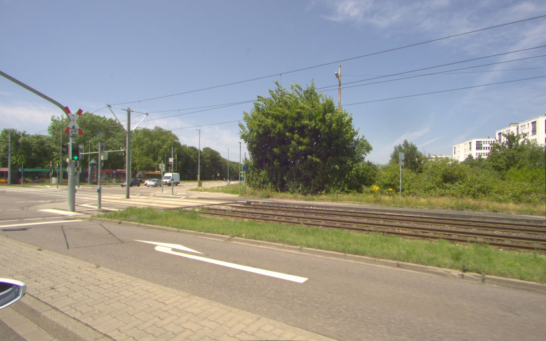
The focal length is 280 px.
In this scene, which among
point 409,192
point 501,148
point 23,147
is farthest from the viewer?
point 23,147

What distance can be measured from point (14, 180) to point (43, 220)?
66898 mm

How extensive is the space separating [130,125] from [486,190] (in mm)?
26863

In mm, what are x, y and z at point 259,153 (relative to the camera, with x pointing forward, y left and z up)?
(28627, 1396, 2152)

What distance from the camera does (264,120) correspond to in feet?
85.8

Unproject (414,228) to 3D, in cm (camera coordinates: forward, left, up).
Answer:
(1005, -509, -182)

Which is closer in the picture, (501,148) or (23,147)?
(501,148)

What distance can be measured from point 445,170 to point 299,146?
11.4 m

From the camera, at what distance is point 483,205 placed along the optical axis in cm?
1725

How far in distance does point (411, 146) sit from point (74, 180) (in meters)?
78.2

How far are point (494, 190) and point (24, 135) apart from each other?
308 feet

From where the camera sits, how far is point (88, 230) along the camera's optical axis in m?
8.19

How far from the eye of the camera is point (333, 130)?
2227 cm

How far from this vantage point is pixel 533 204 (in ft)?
53.9

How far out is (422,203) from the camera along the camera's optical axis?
62.6 ft

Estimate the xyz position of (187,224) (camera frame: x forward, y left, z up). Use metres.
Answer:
(9.04, 2.78, -1.52)

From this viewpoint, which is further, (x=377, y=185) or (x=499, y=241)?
(x=377, y=185)

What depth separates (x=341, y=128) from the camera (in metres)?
23.2

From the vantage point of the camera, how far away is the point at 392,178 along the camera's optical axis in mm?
22289

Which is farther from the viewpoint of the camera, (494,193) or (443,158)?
(443,158)

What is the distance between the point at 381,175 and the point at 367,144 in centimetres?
276

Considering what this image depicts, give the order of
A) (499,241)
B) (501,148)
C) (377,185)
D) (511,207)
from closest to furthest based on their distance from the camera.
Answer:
(499,241) → (511,207) → (377,185) → (501,148)

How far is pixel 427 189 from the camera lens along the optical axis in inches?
786
